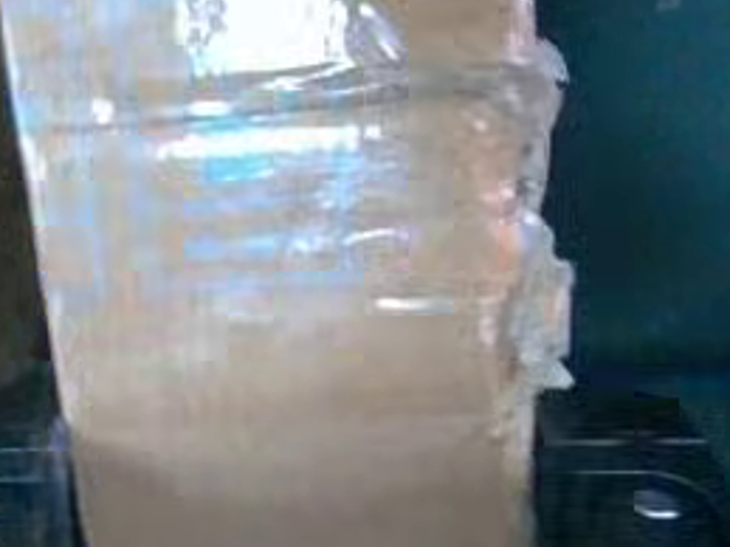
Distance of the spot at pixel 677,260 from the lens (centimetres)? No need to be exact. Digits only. 36
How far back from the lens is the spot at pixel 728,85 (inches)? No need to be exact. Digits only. 14
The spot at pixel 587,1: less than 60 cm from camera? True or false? True.
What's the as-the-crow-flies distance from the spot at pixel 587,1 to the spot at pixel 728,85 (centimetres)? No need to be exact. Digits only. 4
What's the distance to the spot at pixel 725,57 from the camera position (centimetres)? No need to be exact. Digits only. 35
